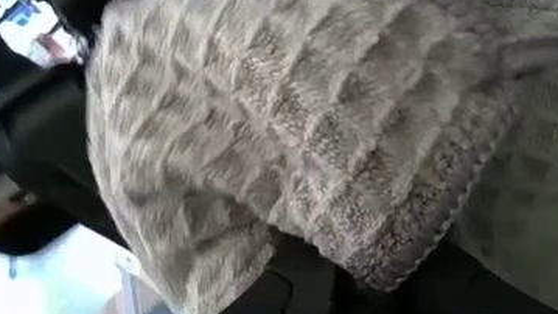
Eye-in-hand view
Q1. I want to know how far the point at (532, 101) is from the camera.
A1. 3.7 in

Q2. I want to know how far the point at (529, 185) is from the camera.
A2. 3.9 in

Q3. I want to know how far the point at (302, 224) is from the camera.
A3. 3.3 in

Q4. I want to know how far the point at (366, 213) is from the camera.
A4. 3.0 in

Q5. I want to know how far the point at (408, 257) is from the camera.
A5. 3.0 in

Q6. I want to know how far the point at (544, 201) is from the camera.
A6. 3.9 in

